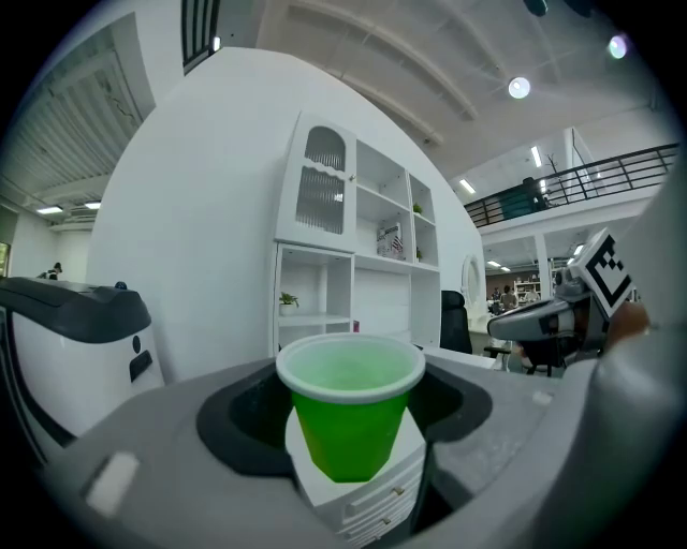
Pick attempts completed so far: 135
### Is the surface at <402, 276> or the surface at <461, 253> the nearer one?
The surface at <402, 276>

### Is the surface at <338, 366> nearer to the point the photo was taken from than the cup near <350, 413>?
No

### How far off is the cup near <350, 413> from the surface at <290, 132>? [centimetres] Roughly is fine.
131 cm

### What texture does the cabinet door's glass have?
Ribbed

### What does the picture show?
A fisheye view from a gripper holding a green cup with a pale rim, with a white shelving unit against a white wall behind it in a large indoor space.

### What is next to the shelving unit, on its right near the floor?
A black office chair

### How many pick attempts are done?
135 pick attempts have been completed so far.

